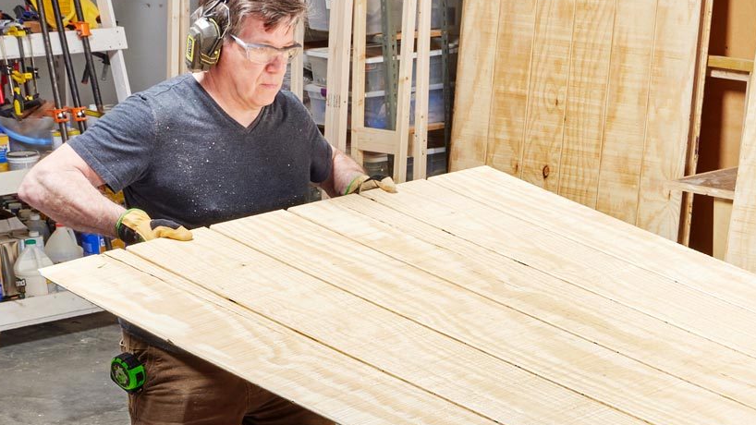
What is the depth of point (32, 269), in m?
6.172
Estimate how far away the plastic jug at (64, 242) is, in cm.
633.6
